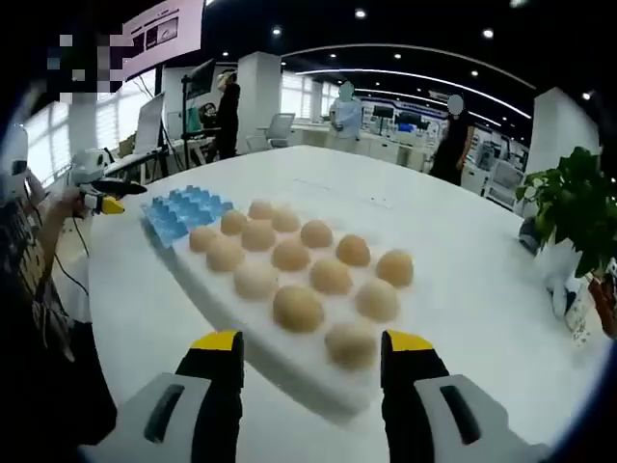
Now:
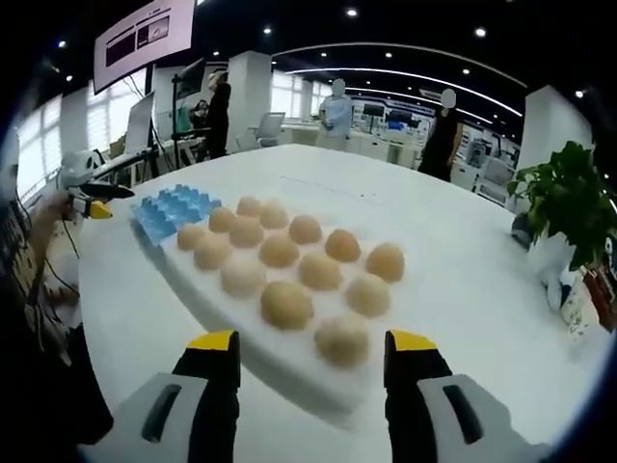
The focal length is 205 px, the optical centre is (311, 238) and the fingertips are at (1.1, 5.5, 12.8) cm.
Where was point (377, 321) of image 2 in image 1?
[385, 326]
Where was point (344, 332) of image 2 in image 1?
[353, 336]
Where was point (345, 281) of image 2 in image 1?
[355, 286]
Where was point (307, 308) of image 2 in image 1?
[317, 312]
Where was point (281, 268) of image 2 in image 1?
[293, 272]
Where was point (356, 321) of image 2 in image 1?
[365, 325]
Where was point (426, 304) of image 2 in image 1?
[434, 309]
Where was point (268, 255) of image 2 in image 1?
[280, 259]
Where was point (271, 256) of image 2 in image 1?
[283, 260]
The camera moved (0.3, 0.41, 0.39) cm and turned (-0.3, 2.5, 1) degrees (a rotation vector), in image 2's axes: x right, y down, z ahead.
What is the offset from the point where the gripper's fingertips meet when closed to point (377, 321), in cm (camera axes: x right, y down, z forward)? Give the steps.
Match in image 1: (385, 326)
Lens distortion: too large to triangulate
Depth ≈ 16.2 cm
Right of the camera ≈ 5.7 cm
Down from the camera ≈ 7.3 cm
From the fingertips = (right, down, depth) − fingertips = (5.7, 7.3, 16.2) − (1.1, 5.5, 12.8) = (4.6, 1.8, 3.4) cm
Between the fingers? no
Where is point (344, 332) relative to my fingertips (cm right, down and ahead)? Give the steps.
Match in image 1: (353, 336)
Lens distortion: small
Corrected for the turn = (353, 336) rotated by (0.3, -2.5, -1) degrees = (345, 333)
Shift in x = 345 − 344 = 1 px, too small to triangulate
Depth ≈ 13.3 cm
Right of the camera ≈ 2.3 cm
Down from the camera ≈ 6.7 cm
From the fingertips = (right, down, depth) − fingertips = (2.3, 6.7, 13.3) − (1.1, 5.5, 12.8) = (1.2, 1.2, 0.5) cm
Between the fingers? maybe
